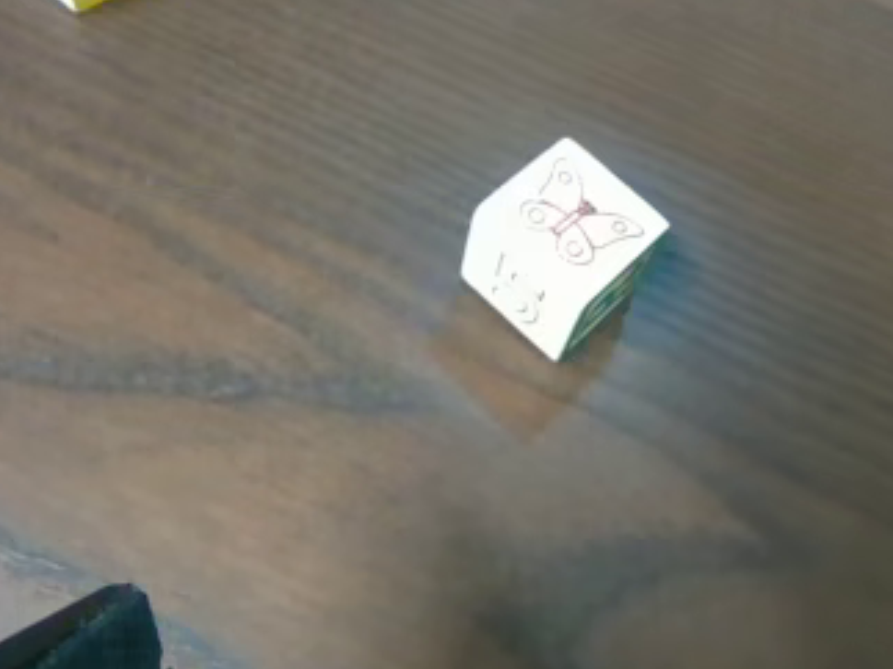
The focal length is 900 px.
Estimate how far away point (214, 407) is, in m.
0.183
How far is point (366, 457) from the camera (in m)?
0.186
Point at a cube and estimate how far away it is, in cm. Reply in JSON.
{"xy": [568, 233], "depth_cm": 18.6}
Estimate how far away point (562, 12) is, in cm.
25.4
